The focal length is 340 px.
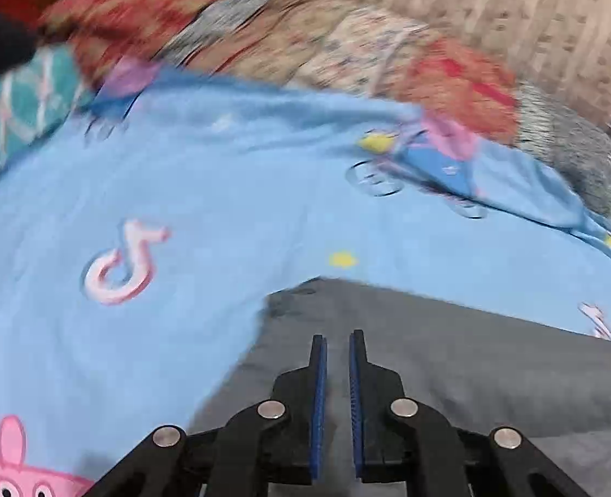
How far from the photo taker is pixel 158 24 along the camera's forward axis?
1.625ft

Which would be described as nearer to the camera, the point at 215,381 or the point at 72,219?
the point at 215,381

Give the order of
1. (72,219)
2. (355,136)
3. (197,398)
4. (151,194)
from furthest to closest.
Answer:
(355,136)
(151,194)
(72,219)
(197,398)

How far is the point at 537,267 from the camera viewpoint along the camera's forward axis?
1.352 ft

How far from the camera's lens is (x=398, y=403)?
0.07m

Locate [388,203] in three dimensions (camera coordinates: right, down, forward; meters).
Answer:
(0.111, -0.061, 0.438)

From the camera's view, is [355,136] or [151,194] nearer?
[151,194]

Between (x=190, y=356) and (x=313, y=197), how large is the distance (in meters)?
0.25

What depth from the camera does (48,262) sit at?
0.850ft

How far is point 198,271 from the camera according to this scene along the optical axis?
29.0 cm

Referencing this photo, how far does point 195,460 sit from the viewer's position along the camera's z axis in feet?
0.21

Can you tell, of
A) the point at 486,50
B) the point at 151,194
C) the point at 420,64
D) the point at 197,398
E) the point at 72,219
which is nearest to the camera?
the point at 197,398

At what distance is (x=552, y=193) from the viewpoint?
505mm

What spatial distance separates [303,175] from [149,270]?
0.789 ft

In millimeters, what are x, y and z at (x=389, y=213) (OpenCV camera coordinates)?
(108, -46, 423)

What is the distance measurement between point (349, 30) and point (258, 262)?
531 mm

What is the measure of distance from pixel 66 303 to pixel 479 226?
0.52m

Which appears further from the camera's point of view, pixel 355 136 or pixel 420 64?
pixel 420 64

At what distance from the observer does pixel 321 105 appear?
0.49 meters

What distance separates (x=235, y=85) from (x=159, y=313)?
410 mm

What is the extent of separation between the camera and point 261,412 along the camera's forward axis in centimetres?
7.3

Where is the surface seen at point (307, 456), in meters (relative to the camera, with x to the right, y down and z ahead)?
(0.000, 0.045, 0.062)

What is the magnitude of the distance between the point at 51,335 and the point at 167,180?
0.23 meters
